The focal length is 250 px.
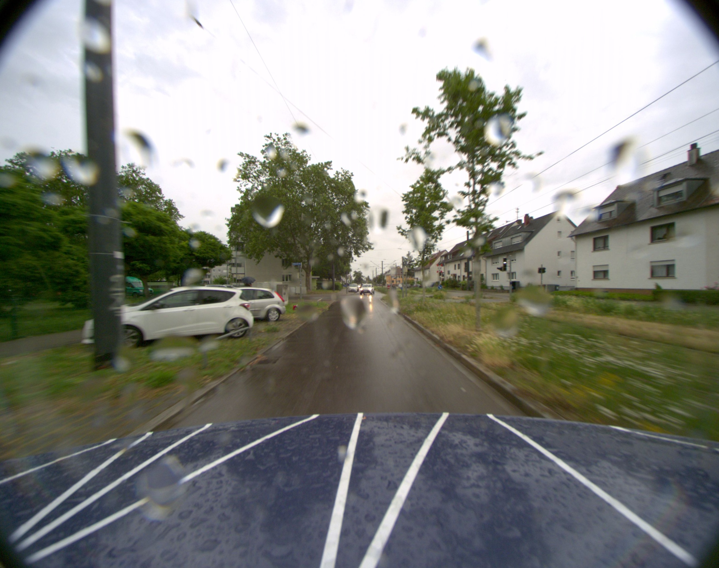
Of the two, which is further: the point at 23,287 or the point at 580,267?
the point at 580,267

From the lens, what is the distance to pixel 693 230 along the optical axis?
57.3 ft

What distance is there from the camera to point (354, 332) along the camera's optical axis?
866 centimetres

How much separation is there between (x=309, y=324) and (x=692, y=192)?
93.1ft

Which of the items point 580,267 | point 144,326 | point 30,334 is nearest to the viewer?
point 144,326

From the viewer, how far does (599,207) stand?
2473 centimetres

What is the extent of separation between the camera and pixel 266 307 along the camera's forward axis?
33.6 ft

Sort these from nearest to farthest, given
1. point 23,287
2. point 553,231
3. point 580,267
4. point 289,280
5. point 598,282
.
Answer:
point 23,287
point 598,282
point 580,267
point 553,231
point 289,280

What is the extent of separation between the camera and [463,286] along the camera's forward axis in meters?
48.9

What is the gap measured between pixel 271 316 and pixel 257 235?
76.7ft

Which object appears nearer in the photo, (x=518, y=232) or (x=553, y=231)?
(x=553, y=231)

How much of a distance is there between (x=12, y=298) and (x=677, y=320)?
2420 cm

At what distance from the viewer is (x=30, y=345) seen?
261 inches

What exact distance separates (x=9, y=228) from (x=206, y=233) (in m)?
9.83

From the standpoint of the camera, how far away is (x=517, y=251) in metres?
37.1

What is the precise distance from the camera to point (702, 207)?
1665cm

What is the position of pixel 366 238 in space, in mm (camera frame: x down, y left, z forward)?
(-7317, -766, 38683)

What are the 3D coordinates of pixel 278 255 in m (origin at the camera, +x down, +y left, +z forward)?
(-4.80, 12.44, 38.09)

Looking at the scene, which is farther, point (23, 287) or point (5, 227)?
point (23, 287)

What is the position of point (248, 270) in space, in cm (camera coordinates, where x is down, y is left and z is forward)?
(-261, 1819, 4069)

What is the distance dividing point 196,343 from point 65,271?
9154 millimetres

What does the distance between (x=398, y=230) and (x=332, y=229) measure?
21.0 metres

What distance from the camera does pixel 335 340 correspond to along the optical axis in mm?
7517
